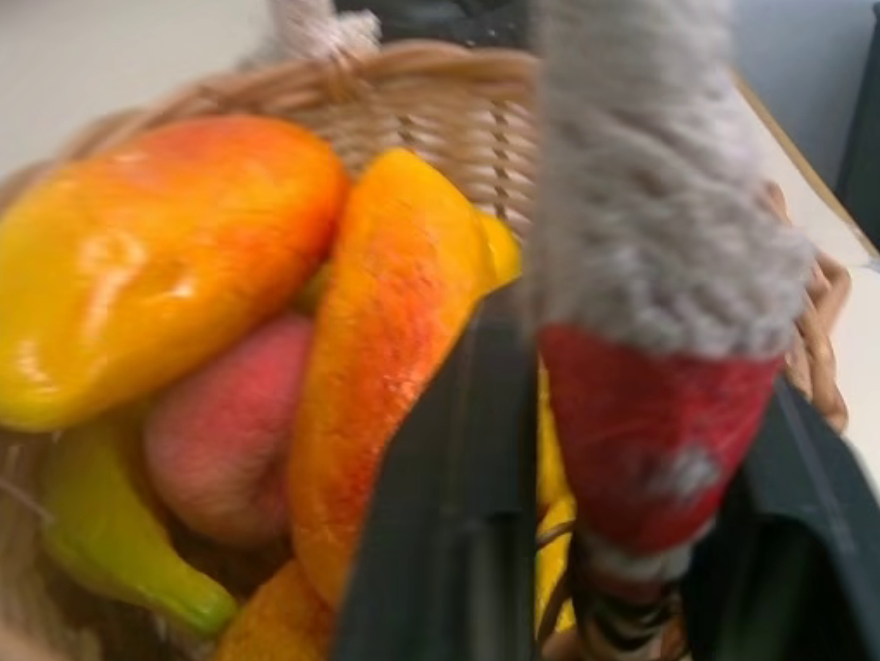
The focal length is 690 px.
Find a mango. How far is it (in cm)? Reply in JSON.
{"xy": [147, 253], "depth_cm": 14.7}
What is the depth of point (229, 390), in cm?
15.6
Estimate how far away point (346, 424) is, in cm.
13.4
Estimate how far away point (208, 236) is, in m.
0.155
